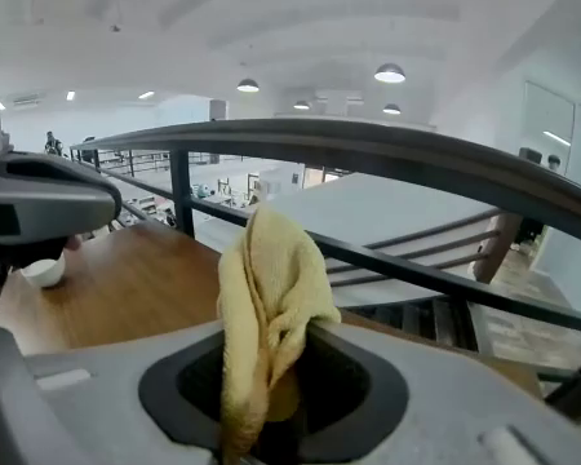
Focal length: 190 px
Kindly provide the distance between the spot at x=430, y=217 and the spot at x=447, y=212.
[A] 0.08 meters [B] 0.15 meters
B
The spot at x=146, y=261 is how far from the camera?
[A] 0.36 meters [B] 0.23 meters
A
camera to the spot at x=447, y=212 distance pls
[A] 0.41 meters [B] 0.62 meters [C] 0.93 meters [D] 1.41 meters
D
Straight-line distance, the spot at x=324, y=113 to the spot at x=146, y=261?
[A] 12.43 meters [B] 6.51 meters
B
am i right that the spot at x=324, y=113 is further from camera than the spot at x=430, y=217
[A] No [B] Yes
B
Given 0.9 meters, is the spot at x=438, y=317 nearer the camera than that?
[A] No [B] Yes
A
